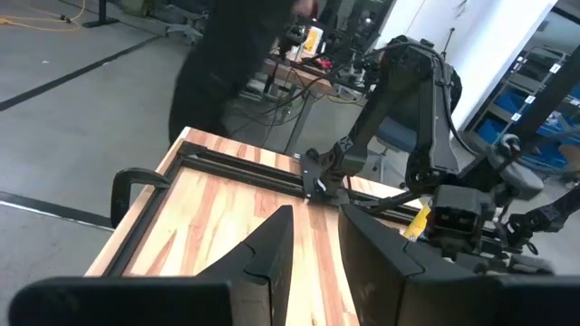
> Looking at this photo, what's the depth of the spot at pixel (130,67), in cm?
314.6 cm
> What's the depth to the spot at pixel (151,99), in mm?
2733 mm
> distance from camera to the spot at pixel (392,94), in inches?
22.0 in
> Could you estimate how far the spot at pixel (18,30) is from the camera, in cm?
292.6 cm
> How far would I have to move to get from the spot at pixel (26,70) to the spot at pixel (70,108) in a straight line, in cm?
65.8 cm
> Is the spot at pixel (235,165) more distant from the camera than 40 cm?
yes
